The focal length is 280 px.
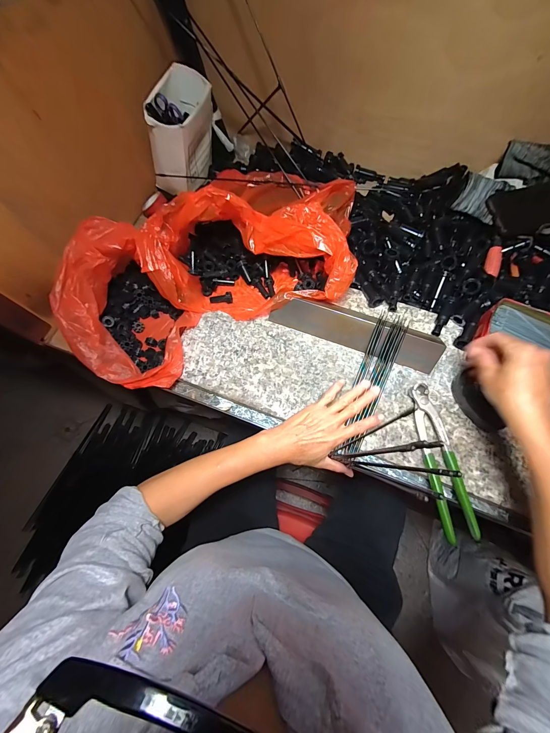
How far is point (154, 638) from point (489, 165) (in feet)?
2.632

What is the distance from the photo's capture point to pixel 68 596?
23.2 centimetres

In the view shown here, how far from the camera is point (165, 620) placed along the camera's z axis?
214mm

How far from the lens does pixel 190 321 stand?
18.81 inches

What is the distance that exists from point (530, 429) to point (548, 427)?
14 mm

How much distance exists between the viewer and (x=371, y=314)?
479mm

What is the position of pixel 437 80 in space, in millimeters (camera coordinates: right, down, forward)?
(273, -481, 475)

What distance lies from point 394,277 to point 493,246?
166 mm

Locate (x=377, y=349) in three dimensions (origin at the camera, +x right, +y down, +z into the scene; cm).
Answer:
(15.5, -2.6, 42.7)

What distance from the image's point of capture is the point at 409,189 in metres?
0.586

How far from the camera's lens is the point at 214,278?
48.6cm

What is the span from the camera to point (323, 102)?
0.548 meters

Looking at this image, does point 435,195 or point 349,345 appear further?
point 435,195

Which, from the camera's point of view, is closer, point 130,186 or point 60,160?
point 60,160

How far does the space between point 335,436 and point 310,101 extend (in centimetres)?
63.5

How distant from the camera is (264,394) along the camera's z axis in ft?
1.421

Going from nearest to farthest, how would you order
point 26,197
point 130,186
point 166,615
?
point 166,615
point 26,197
point 130,186

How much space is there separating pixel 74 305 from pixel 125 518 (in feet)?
1.026

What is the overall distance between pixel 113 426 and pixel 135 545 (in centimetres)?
100.7

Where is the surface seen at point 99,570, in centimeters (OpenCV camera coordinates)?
(-15.8, 18.4, 25.5)

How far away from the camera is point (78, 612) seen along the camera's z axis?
0.701 feet

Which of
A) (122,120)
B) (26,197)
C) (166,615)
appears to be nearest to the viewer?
(166,615)

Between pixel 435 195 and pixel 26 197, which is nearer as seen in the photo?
pixel 26 197
